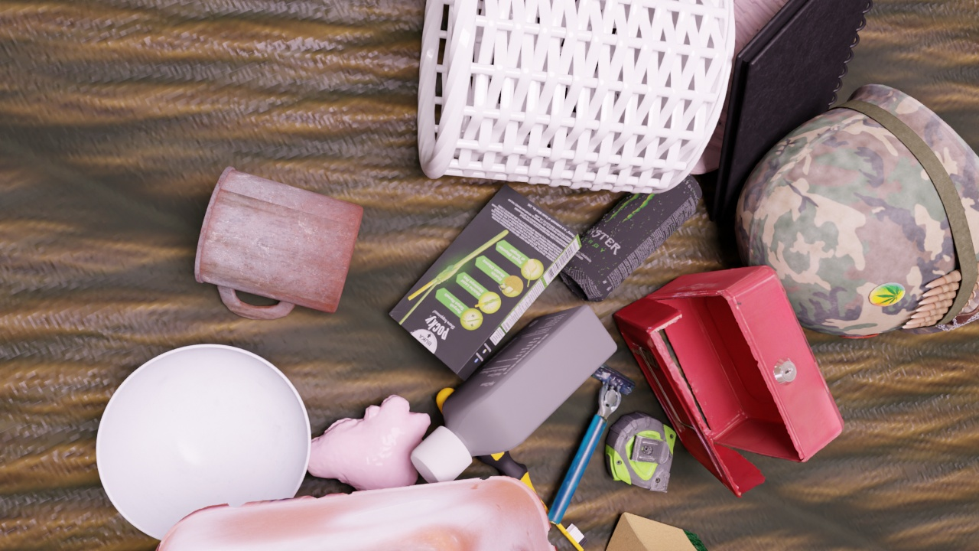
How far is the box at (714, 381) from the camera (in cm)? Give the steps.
Endpoints: (694, 273), (797, 462)
Real size ≈ 18.0 cm
Size in pixels = √((797 - 694)² + (462 - 273)²) = 215 px
Focal length ≈ 700 px
Distance from the camera = focal length · real size / size in pixels = 700 · 18.0 / 215 = 58.6 cm
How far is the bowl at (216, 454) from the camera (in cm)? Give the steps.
Endpoints: (96, 439), (311, 439)
Real size ≈ 16.4 cm
Size in pixels = 311 - 96 = 215 px
Distance from the camera = focal length · real size / size in pixels = 700 · 16.4 / 215 = 53.4 cm
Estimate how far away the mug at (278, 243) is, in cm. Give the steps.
Endpoints: (200, 230), (347, 273)
Real size ≈ 11.9 cm
Size in pixels = √((347 - 200)² + (273 - 230)²) = 153 px
Distance from the camera = focal length · real size / size in pixels = 700 · 11.9 / 153 = 54.4 cm
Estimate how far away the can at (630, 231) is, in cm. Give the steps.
Endpoints: (569, 289), (690, 175)
Real size ≈ 14.4 cm
Size in pixels = √((690 - 569)² + (289 - 175)²) = 166 px
Distance from the camera = focal length · real size / size in pixels = 700 · 14.4 / 166 = 60.7 cm
